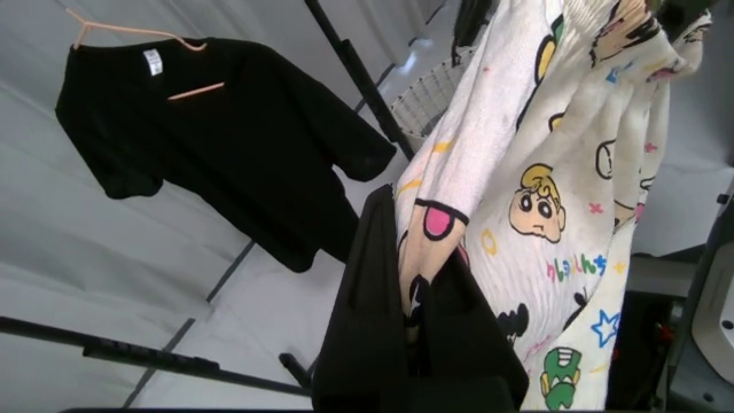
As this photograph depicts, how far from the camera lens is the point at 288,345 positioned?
1.34m

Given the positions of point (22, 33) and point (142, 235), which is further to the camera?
point (142, 235)

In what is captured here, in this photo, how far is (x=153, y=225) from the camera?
4.349ft

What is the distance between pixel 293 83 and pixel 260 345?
1.12 m

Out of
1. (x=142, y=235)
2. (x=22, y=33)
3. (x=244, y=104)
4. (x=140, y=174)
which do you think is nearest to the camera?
(x=244, y=104)

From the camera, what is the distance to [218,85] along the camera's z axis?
546mm

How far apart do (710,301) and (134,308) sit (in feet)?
5.18

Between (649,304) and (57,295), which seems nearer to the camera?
(649,304)

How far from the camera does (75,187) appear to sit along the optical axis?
1.10m

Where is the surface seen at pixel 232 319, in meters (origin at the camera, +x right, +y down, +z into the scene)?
(-0.535, 0.448, 1.502)

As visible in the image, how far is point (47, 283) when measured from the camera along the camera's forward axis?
1.14 meters

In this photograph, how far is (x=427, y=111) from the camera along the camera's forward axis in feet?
3.66

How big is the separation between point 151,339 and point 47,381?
1.082ft

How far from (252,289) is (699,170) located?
5.053 ft

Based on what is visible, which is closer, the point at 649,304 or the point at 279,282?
the point at 649,304

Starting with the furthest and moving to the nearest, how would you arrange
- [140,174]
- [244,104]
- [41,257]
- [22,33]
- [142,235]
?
1. [142,235]
2. [41,257]
3. [22,33]
4. [140,174]
5. [244,104]

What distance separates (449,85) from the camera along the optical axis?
108.1cm

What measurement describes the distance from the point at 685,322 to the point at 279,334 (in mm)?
1251

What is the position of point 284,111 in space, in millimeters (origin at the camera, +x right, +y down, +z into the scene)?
(-125, -151, 585)

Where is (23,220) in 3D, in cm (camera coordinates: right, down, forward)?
(-96.4, 3.5, 104.3)

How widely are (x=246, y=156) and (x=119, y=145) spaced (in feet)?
0.70

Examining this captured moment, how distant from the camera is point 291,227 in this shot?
2.755ft

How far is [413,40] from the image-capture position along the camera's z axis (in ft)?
6.07
